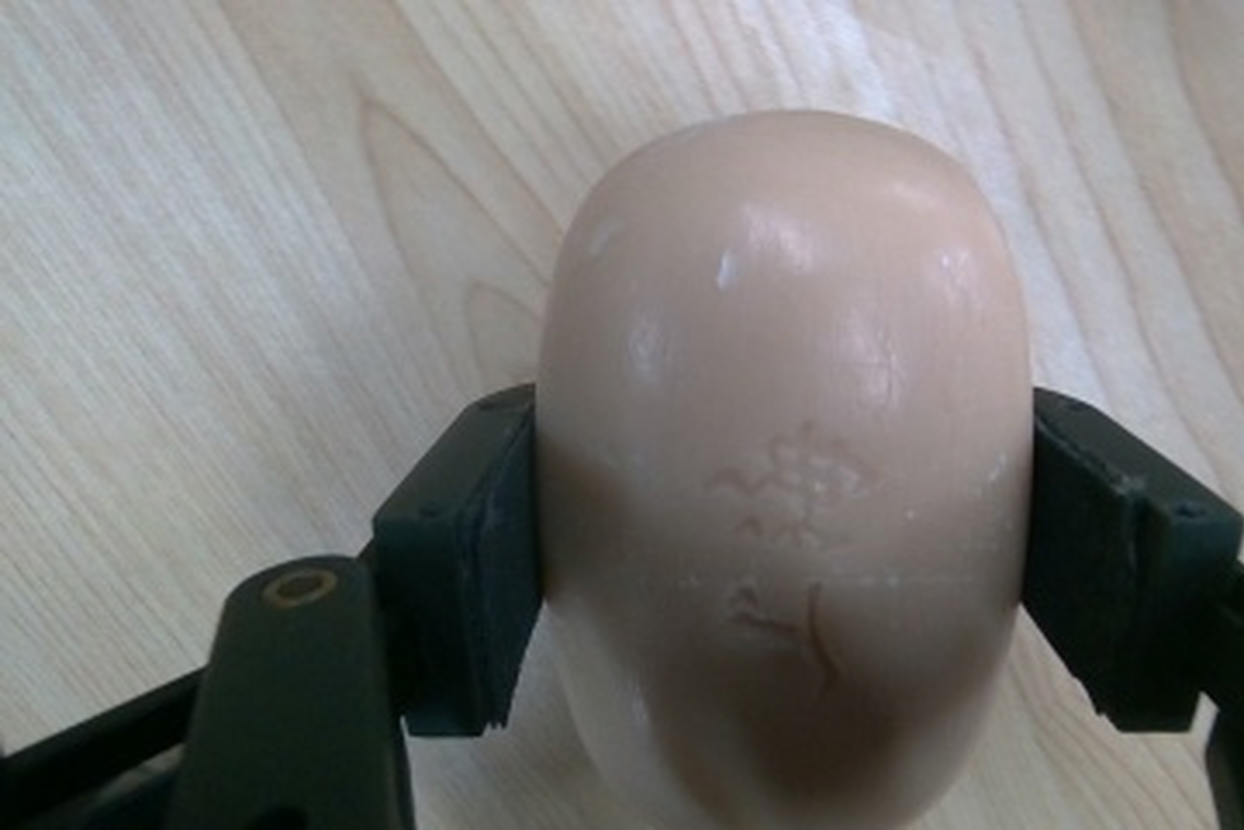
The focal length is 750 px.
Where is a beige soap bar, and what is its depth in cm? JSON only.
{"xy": [786, 389], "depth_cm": 7.6}
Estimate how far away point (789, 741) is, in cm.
8.4
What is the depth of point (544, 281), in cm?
11.8
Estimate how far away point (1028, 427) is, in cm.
8.8
